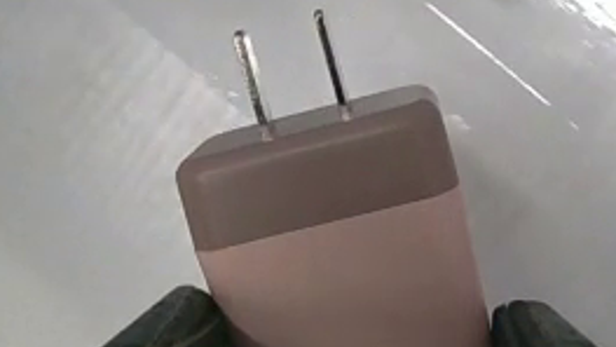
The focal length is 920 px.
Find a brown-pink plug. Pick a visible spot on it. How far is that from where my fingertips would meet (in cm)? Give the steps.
Where the fingertips would meet: pixel (360, 317), depth ≈ 14.9 cm
Brown-pink plug: pixel (326, 209), depth ≈ 13.3 cm
Forward = object depth − fingertip depth = 13.3 − 14.9 = -1.6 cm
Right of the fingertips ≈ -0.5 cm
Down from the fingertips ≈ -1.7 cm
Straight-line distance = √(forward² + right² + down²) = √((-1.6)² + (-0.5)² + (-1.7)²) = 2.4 cm
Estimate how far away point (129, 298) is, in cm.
23.3
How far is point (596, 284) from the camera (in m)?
0.21
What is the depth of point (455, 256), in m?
0.14
